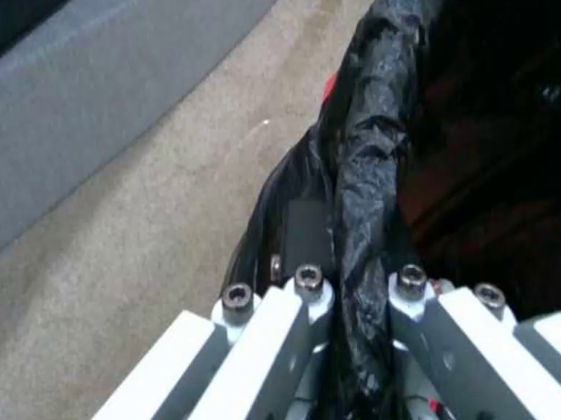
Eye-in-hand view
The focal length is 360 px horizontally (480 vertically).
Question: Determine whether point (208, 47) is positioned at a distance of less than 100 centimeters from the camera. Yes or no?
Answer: yes

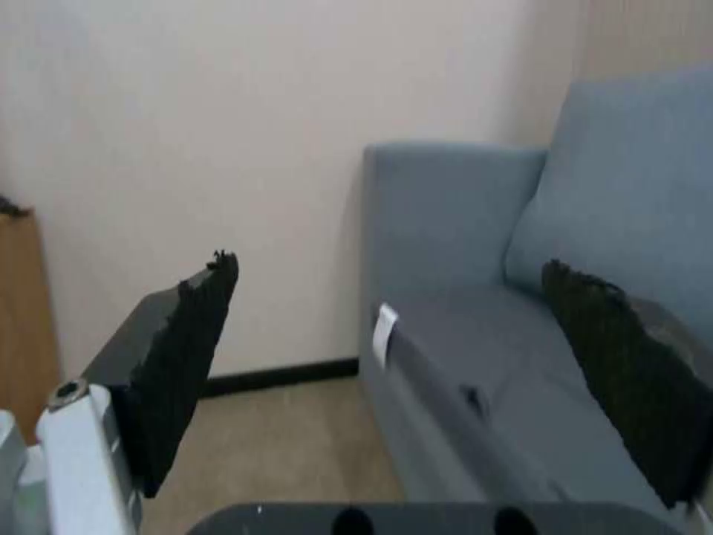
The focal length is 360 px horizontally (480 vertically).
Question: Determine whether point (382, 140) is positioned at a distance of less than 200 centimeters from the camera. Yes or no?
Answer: yes

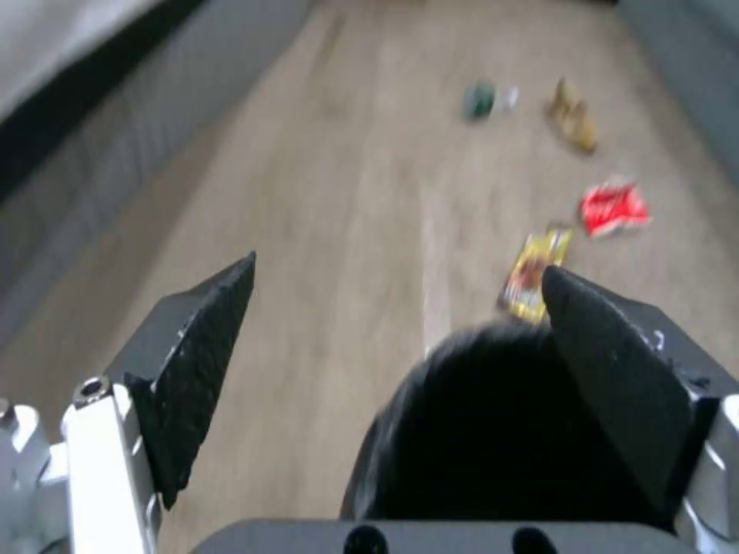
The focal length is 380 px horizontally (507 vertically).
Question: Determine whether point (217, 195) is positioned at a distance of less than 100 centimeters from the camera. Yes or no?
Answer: yes

